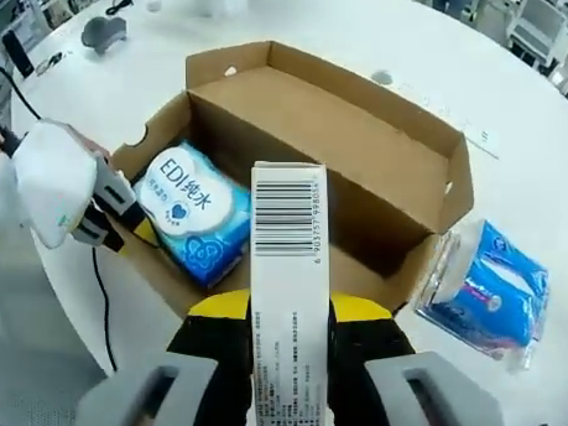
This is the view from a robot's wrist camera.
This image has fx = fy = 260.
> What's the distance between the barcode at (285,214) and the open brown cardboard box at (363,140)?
Roughly 0.183 m in a straight line.
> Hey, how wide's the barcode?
0.023 m or so.
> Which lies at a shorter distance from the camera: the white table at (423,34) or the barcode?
The barcode is in front.
